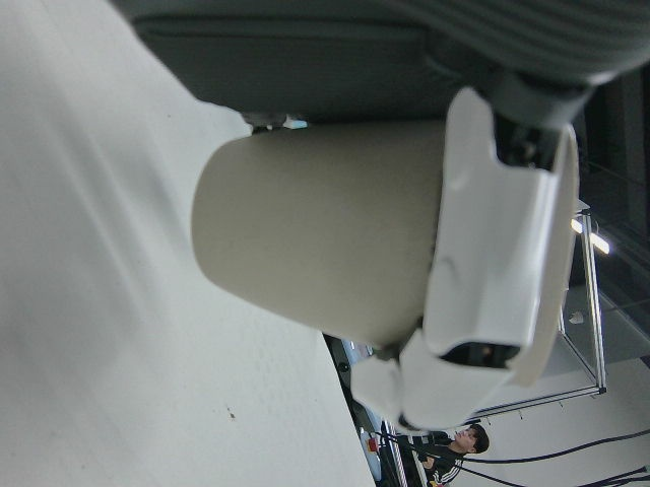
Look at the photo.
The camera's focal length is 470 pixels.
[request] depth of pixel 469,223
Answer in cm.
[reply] Estimated at 7.8 cm.
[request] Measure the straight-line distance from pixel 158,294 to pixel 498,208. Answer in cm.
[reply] That's roughly 21.9 cm.
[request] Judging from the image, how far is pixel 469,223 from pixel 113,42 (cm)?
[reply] About 27.7 cm, straight-line.
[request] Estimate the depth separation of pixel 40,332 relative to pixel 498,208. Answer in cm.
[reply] The gap is 9.5 cm.
